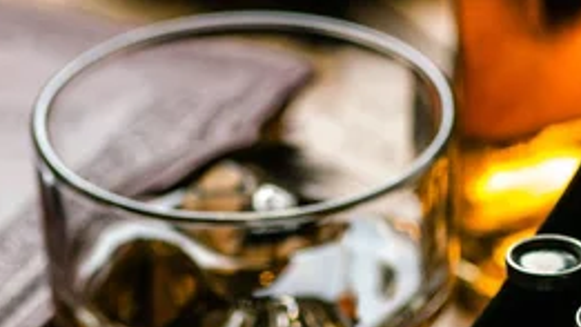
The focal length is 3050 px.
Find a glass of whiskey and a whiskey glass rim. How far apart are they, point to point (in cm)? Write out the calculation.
Glass of whiskey: at (241, 248), depth ~ 63.3 cm
Whiskey glass rim: at (254, 30), depth ~ 65.2 cm
Offset across the image ~ 4.8 cm
Depth offset = 65.2 - 63.3 = 1.9 cm
Distance = sqrt(offset across the image**2 + depth offset**2) = sqrt(4.8**2 + 1.9**2) = 5.2 cm
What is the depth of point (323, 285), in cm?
62.8
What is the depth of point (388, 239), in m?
0.634
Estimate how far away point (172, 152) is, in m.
0.692
